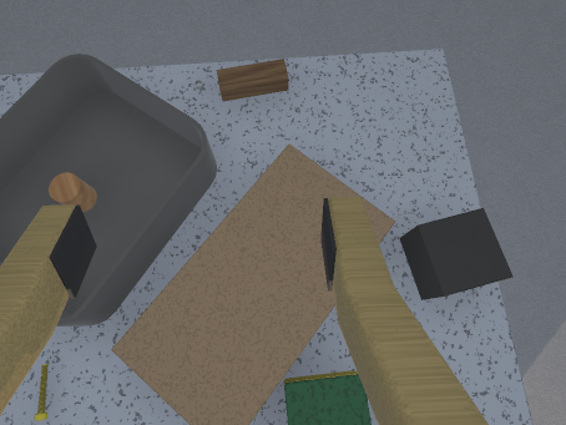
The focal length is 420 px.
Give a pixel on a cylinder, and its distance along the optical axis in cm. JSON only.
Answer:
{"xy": [72, 191], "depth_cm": 36.6}

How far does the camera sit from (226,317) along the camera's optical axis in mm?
342

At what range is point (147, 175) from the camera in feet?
1.342

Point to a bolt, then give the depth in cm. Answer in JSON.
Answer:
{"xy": [43, 395], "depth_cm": 35.7}

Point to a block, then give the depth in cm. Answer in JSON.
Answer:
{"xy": [454, 254], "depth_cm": 33.8}

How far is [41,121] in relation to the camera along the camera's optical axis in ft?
1.294

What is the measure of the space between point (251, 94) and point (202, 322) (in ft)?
0.751

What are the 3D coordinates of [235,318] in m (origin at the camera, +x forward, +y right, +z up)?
(0.342, -0.038, -0.083)

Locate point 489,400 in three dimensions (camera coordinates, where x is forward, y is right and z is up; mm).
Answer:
(367, 173, -157)

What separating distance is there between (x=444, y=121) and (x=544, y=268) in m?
0.932

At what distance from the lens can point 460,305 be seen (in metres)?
0.385

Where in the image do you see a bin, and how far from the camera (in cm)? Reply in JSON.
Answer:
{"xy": [89, 143], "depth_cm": 41.6}

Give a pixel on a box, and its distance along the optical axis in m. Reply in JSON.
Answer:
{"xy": [242, 303], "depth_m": 0.345}

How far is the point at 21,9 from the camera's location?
1.342 meters

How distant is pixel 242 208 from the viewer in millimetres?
364

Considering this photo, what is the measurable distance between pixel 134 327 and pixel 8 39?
1.397m

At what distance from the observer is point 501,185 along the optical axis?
121.0 cm

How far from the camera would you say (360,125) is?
0.428 metres
